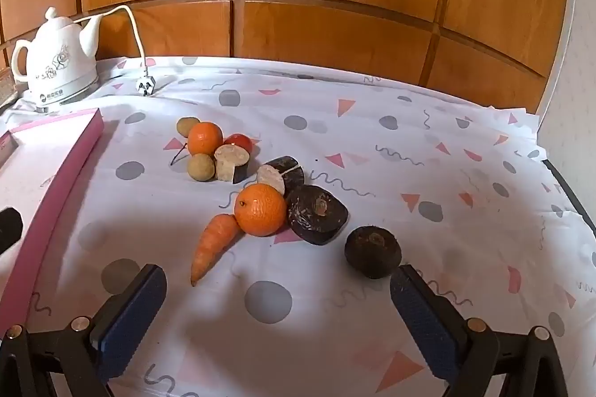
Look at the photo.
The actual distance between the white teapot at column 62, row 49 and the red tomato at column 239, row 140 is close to 39.3 centimeters.
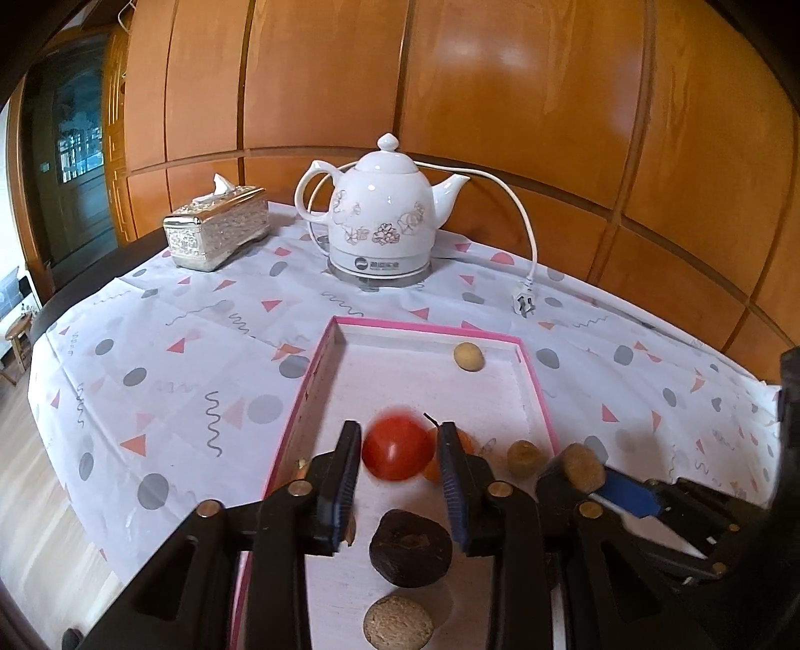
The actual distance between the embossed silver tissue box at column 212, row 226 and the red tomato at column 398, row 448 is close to 45.2 centimeters.
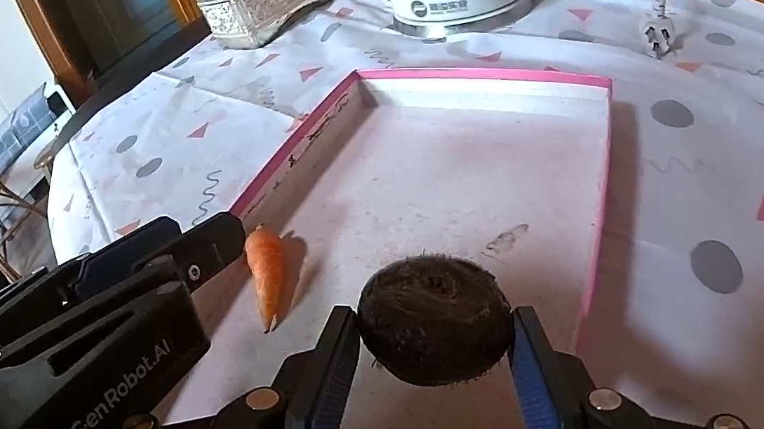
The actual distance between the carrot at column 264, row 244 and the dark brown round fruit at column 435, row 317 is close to 14.5 centimeters.
